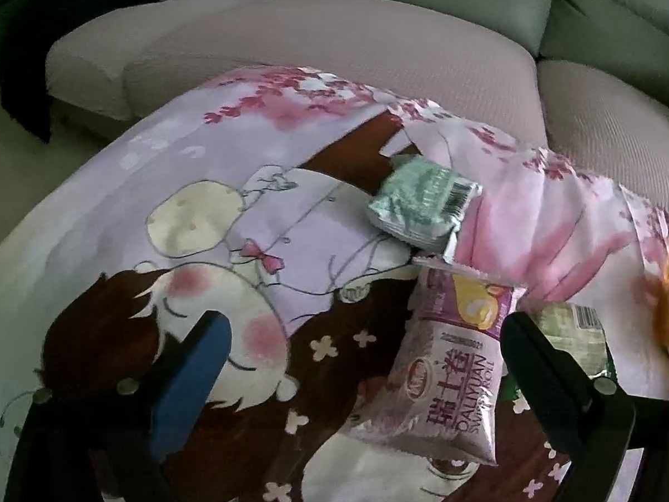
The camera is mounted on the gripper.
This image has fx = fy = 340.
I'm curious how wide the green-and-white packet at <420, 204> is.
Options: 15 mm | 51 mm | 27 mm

51 mm

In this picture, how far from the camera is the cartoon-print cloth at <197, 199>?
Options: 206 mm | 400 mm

206 mm

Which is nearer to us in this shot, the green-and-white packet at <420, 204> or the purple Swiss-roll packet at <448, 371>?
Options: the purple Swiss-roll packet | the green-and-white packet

the purple Swiss-roll packet

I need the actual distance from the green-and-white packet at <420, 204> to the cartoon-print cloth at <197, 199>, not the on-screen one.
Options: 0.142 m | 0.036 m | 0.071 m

0.142 m

